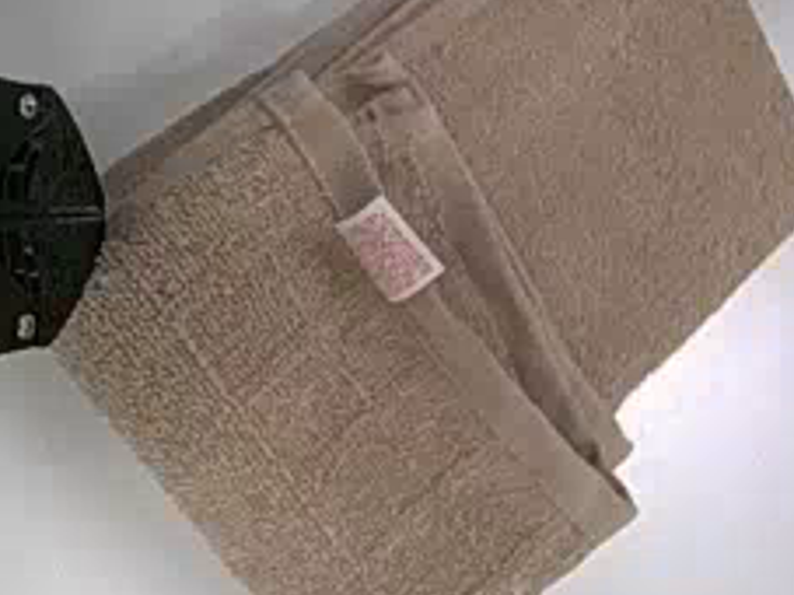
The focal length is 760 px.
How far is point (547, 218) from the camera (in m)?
0.259
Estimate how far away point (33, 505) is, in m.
0.217
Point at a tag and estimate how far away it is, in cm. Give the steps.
Position in the image: (393, 253)
Endpoints: (358, 216), (422, 290)
Size in pixels = sqrt((422 - 358)**2 + (290 - 216)**2) = 98 px
Real size ~ 2.9 cm
Distance = focal length * real size / size in pixels = 760 * 2.9 / 98 = 22.5 cm
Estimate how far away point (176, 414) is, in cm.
20.8
